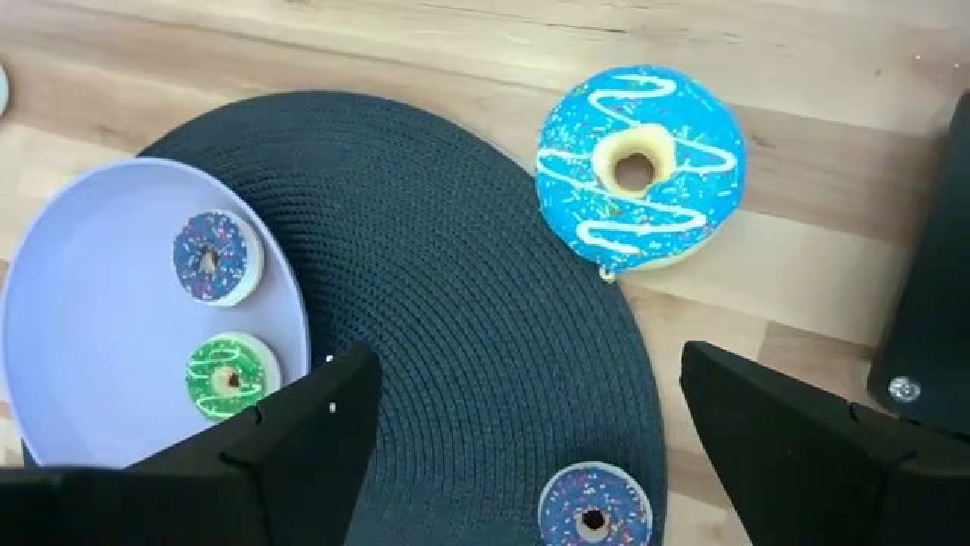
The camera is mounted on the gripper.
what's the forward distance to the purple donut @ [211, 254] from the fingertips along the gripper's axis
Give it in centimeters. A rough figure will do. approximately 14 cm
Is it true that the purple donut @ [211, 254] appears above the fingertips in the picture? yes
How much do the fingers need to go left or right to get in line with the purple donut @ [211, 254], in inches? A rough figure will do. 6 in to the left
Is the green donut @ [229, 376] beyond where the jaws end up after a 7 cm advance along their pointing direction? yes
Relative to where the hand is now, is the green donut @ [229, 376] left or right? left
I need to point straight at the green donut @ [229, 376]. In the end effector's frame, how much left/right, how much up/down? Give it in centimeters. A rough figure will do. 14 cm to the left / 8 cm down
